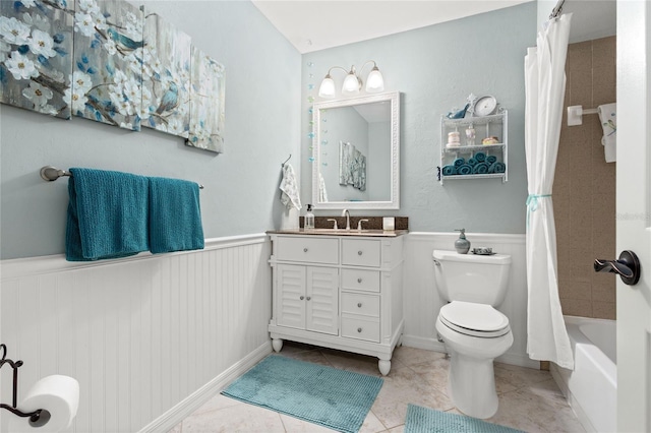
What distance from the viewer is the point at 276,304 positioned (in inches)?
89.5

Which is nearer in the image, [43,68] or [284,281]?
[43,68]

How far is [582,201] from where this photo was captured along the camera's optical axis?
6.72ft

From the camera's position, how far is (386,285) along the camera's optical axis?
198 centimetres

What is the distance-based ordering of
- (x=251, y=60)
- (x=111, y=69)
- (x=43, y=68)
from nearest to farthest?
(x=43, y=68) < (x=111, y=69) < (x=251, y=60)

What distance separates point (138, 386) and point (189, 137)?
1.22 metres

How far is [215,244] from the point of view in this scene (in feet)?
5.84

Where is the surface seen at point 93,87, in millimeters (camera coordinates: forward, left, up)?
(1164, 894, 495)

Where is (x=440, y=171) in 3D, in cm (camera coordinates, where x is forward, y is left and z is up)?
(231, -88, 34)

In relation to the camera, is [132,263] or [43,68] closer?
[43,68]

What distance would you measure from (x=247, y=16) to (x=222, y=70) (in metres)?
0.57

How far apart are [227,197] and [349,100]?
1425mm

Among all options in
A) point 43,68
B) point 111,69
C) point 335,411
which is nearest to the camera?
point 43,68

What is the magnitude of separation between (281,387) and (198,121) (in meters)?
1.63

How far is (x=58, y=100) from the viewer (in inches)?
42.1

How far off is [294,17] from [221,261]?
1.92 meters

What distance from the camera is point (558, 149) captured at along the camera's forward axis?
6.89ft

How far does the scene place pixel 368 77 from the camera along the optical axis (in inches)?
98.8

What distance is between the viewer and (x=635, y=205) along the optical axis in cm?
64

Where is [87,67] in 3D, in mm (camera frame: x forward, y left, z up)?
(1146, 899, 564)

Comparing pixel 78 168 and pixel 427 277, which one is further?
pixel 427 277

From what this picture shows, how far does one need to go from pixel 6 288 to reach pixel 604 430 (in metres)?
2.36

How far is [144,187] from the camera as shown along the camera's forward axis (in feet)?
4.26
